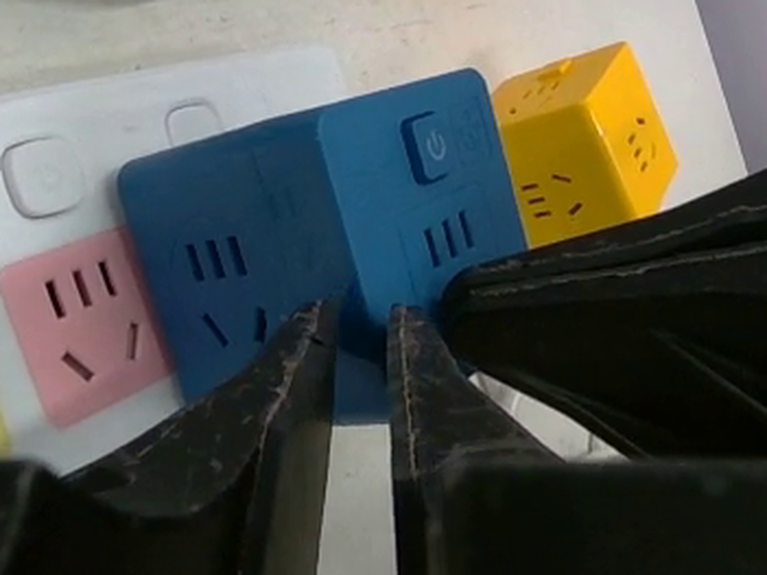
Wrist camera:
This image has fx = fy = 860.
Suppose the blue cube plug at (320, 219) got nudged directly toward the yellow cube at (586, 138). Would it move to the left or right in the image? right
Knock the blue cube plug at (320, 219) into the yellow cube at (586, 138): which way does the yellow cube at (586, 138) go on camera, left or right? right
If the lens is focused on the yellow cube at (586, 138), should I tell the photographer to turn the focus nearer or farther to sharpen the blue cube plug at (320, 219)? nearer
